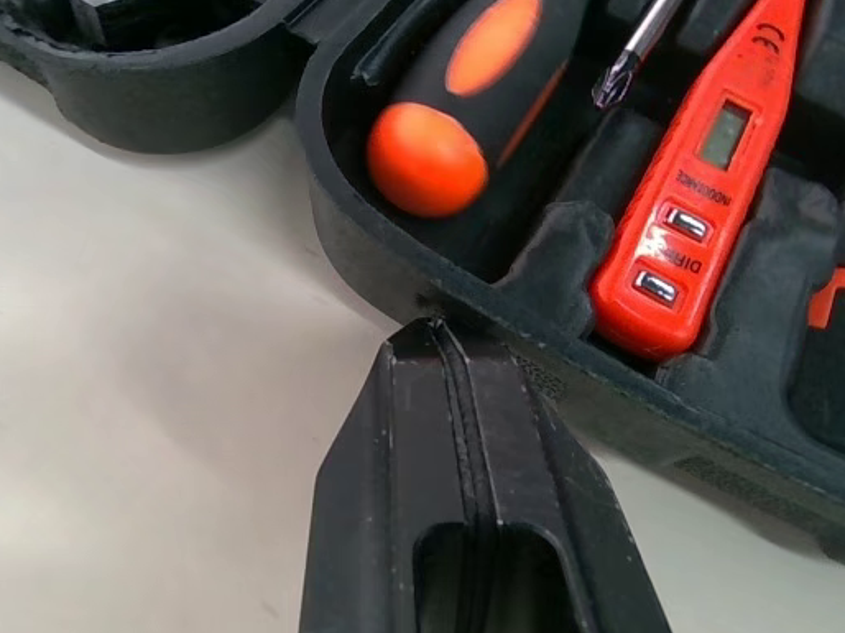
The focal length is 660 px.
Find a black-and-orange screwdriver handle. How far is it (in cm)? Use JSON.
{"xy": [492, 76], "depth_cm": 10.6}
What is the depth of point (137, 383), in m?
0.103
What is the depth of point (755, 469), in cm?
8.7
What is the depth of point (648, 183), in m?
0.106
